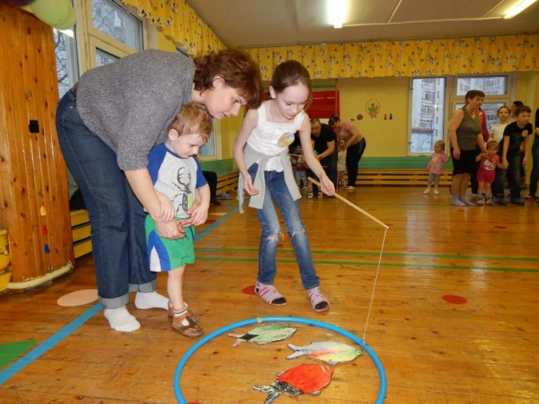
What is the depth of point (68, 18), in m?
2.340
